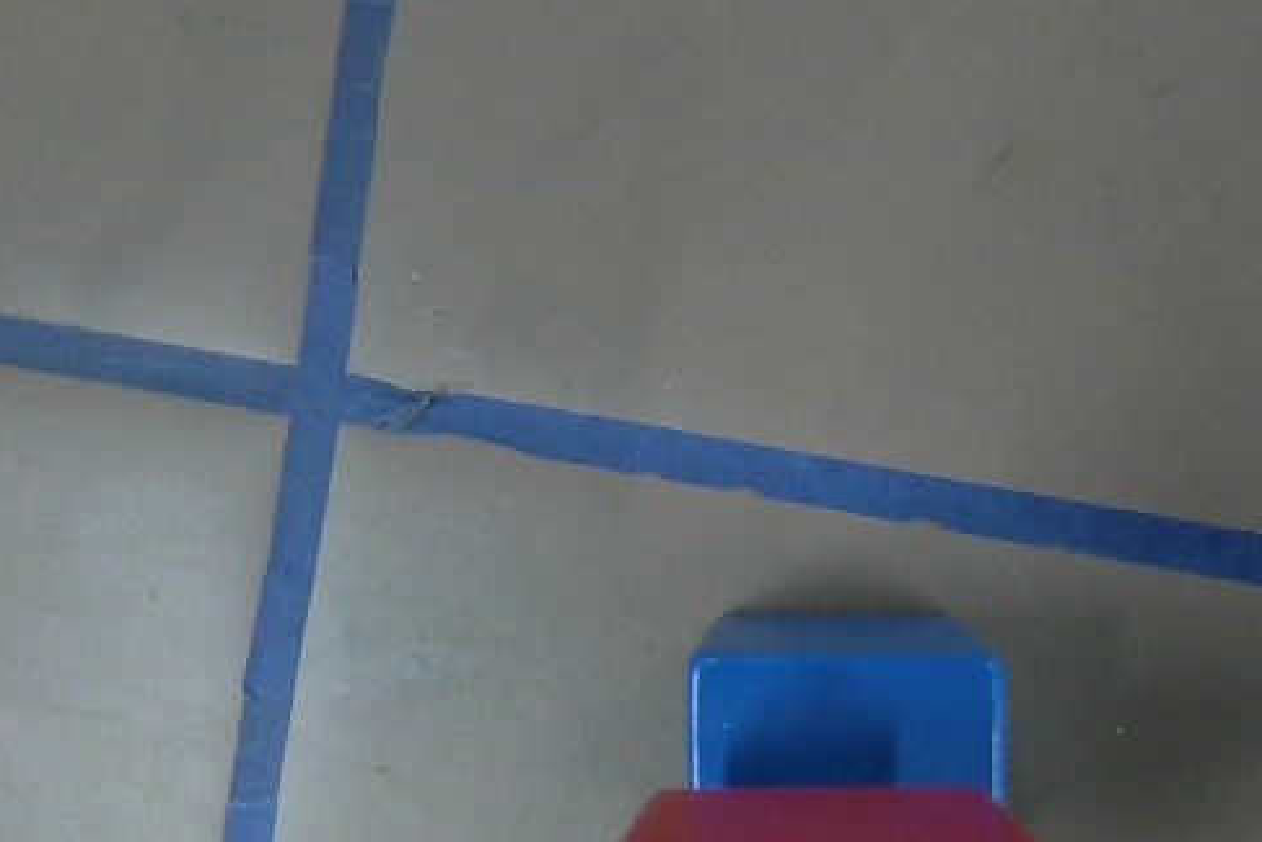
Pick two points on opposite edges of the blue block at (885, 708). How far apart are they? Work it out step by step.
Physical span ≈ 4.9 cm
Opposite edges: (688, 708), (1006, 708)
Span in the image = 1006 - 688 = 318 px
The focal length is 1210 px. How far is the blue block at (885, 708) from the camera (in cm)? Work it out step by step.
Distance = focal length · physical span / span in the image = 1210 · 4.9 / 318 = 18.6 cm
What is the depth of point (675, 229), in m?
0.232
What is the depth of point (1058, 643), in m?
0.233
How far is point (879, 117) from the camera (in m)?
0.228
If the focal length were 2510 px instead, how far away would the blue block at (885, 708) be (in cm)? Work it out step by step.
Distance = focal length · physical span / span in the image = 2510 · 4.9 / 318 = 38.7 cm
